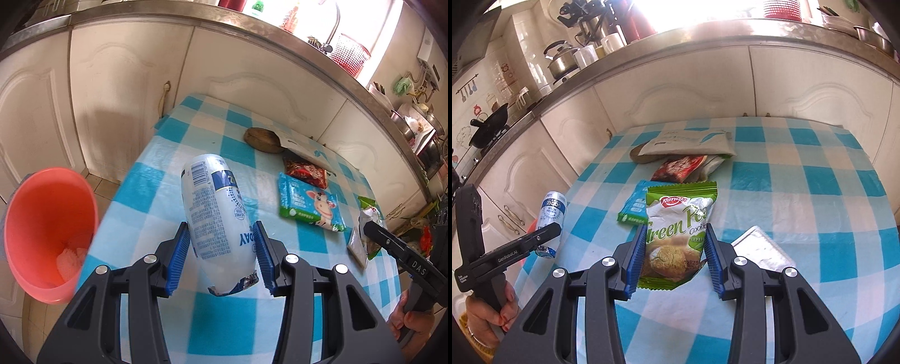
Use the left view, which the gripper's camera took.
camera depth of the white wrapper near column 217, row 221	9.9 centimetres.
width (the white wrapper near column 217, row 221)	3.9 centimetres.
